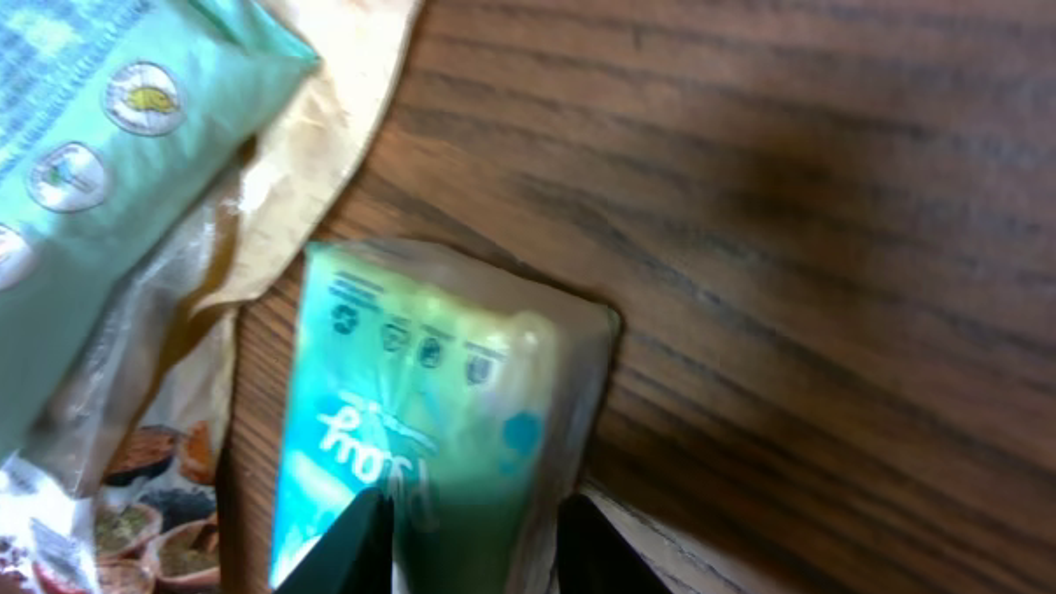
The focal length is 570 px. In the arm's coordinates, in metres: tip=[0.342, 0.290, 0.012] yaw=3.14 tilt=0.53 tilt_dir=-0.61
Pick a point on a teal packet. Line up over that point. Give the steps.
Teal packet: pixel (104, 95)
Going straight down, the gripper lands at: (489, 521)
Offset right in the picture ~ -0.068 m
Offset up in the picture ~ 0.072 m
Picture right, in the arm's axes = (cos(yaw), sin(yaw)) = (cos(3.14), sin(3.14)) = (-1.000, 0.002)
Picture up, in the arm's axes = (-sin(yaw), cos(yaw)) = (-0.002, -1.000)
Move = offset right * picture right + offset up * picture up = -0.068 * (-1.000, 0.002) + 0.072 * (-0.002, -1.000) = (0.068, -0.072) m
Goal = tip + move = (0.342, 0.290) + (0.068, -0.072) = (0.410, 0.218) m
Distance to move = sqrt(0.068**2 + (-0.072)**2) = 0.099 m
Already lined up (within 0.02 m)? 0.099 >= 0.02, so no
